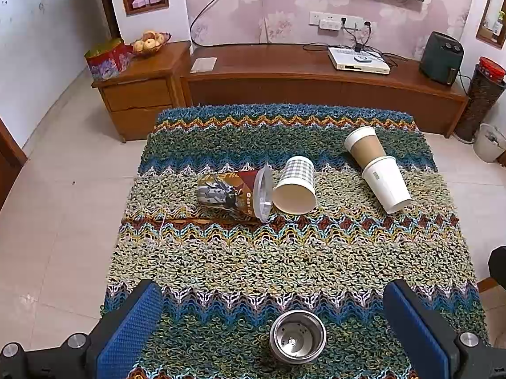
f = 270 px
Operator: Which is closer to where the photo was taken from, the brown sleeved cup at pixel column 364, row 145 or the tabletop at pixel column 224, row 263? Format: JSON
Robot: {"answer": "tabletop"}
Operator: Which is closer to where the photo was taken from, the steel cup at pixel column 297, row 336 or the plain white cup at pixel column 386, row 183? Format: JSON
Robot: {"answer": "steel cup"}
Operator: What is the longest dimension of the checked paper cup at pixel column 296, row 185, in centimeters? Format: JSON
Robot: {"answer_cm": 9.6}
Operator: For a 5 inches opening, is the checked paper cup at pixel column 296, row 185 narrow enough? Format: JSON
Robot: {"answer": true}
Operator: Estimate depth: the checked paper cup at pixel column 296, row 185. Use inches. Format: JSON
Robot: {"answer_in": 16.1}
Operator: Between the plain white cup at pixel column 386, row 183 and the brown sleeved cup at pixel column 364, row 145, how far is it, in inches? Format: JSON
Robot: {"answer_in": 3.6}
